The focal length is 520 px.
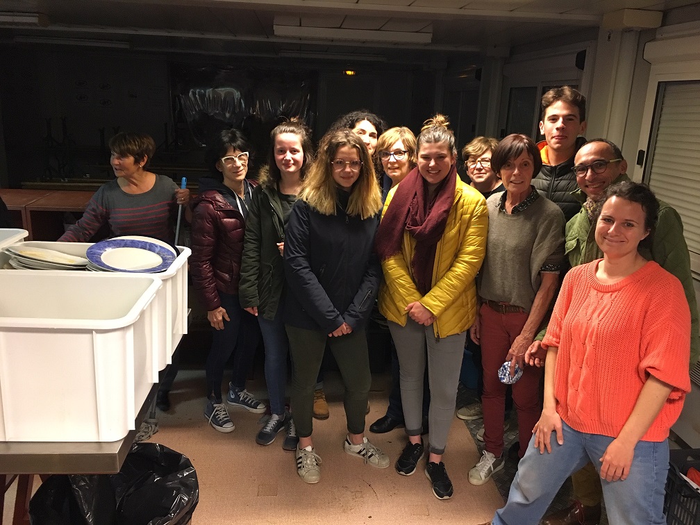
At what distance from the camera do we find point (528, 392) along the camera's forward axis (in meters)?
2.11

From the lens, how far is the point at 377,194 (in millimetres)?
2100

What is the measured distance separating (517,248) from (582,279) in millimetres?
357

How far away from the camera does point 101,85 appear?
5875mm

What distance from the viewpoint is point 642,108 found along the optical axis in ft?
9.27

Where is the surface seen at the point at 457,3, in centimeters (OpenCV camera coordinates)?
(53, -127, 256)

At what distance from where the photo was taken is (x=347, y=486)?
7.36ft

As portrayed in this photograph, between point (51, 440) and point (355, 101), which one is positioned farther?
point (355, 101)

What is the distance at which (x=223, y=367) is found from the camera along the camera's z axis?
8.73 feet

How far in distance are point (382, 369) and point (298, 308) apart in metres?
1.22

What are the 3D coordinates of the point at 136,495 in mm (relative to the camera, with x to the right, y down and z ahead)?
(-669, 730, 1632)

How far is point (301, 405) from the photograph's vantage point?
2.27 meters

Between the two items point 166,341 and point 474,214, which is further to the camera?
point 474,214

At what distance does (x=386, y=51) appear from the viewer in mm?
5051

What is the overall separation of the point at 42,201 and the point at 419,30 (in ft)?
8.42

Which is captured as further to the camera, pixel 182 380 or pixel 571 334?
pixel 182 380

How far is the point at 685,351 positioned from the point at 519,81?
3.34 meters

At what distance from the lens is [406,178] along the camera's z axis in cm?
212

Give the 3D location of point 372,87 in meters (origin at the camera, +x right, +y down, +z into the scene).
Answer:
(0.27, -2.11, 6.27)

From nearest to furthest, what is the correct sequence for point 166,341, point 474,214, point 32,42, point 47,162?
point 166,341
point 474,214
point 32,42
point 47,162

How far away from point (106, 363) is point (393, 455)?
5.62 feet

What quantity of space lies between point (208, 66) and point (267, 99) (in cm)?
74

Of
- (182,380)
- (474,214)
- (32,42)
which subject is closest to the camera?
(474,214)
